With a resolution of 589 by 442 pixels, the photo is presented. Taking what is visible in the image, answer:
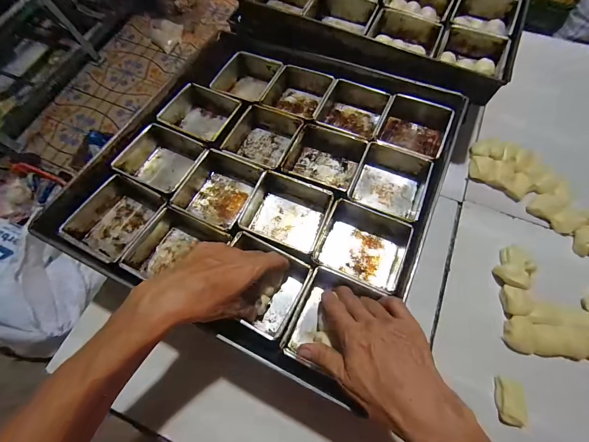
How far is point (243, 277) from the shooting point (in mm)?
285

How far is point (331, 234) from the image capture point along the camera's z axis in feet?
1.321

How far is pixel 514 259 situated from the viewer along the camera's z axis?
43.5 cm

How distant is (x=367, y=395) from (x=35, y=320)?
4.137 feet

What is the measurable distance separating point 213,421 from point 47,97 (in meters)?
2.489

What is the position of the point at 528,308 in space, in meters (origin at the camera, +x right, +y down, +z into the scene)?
(0.339, 0.127, 0.399)

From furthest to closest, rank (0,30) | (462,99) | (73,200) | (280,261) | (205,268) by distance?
(0,30)
(462,99)
(73,200)
(280,261)
(205,268)

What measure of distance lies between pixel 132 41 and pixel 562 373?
2.807m

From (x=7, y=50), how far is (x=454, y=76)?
2509 millimetres

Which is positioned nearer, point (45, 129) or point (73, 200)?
point (73, 200)

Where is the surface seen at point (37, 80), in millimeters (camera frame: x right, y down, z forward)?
(-1701, -927, 1821)

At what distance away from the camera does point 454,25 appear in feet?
1.556

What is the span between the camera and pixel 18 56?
174.6 centimetres

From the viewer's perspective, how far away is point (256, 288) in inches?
12.62

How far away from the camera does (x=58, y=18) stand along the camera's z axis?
186.8 centimetres

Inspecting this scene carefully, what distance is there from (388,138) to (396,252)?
0.205 m

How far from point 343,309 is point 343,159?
0.254 metres

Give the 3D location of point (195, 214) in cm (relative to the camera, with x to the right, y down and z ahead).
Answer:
(-14.9, -1.0, 41.7)

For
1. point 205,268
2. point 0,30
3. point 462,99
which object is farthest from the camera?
point 0,30

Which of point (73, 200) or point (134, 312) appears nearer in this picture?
point (134, 312)

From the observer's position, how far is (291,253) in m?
0.354

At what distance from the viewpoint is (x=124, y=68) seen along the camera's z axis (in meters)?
1.914

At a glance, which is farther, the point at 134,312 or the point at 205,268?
the point at 205,268
